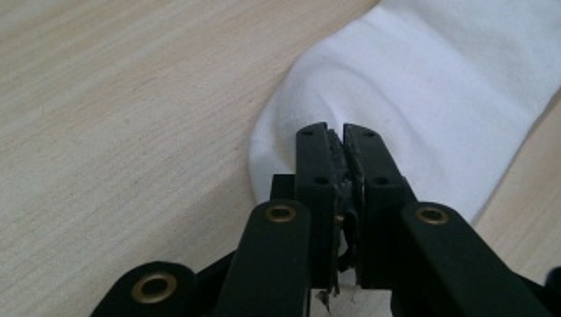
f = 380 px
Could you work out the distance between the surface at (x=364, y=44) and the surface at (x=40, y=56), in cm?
Roughly 11.5 centimetres in a straight line.

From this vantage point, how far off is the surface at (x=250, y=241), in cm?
Its depth is about 6.5 centimetres.

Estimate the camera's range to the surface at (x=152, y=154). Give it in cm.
About 12.3 centimetres.

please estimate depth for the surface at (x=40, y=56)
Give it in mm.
132 millimetres, roughly.

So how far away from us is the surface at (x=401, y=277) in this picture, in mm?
Estimated at 71 millimetres.

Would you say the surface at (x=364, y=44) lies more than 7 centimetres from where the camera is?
Yes

